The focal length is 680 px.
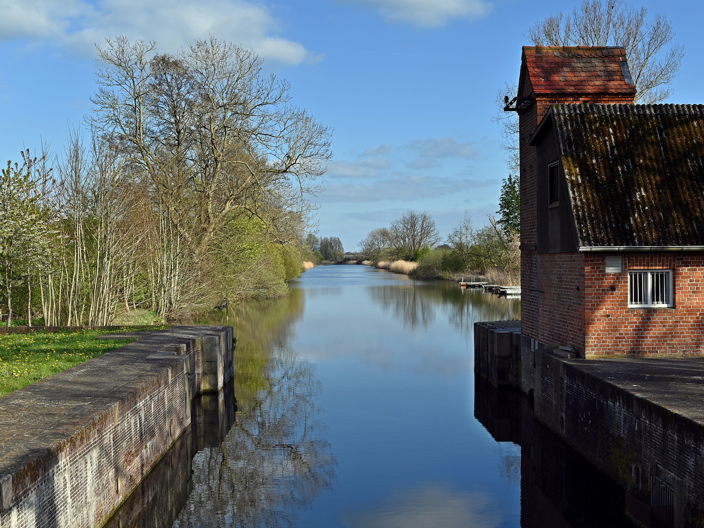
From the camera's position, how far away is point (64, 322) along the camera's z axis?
22.2 metres

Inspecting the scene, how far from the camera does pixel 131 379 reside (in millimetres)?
10884

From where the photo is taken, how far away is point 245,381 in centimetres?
2006

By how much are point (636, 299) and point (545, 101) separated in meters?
5.36

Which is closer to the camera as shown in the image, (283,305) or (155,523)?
(155,523)

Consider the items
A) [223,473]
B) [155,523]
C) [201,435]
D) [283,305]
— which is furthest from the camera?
[283,305]

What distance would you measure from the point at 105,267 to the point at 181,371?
9576 millimetres

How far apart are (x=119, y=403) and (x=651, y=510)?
22.4 ft

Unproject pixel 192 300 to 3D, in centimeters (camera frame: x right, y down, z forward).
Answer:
(-696, 161, 2960)

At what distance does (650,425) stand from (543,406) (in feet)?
17.1

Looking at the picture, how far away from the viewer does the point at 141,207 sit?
26.1m

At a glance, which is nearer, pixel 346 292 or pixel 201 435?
pixel 201 435

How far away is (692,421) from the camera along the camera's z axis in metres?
7.45

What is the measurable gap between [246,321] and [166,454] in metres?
23.1

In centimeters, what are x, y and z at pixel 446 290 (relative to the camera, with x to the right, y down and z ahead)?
(812, 223, 5828)

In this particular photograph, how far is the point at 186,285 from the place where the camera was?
1131 inches

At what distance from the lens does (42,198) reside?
69.7ft

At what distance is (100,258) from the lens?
23.7 m

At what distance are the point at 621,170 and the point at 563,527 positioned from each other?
23.1 ft

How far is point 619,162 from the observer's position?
523 inches

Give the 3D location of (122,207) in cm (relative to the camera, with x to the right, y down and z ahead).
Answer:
(-769, -189, 2267)

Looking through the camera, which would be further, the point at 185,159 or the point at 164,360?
the point at 185,159

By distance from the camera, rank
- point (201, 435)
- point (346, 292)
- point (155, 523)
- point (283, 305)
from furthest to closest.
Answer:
point (346, 292) > point (283, 305) > point (201, 435) > point (155, 523)
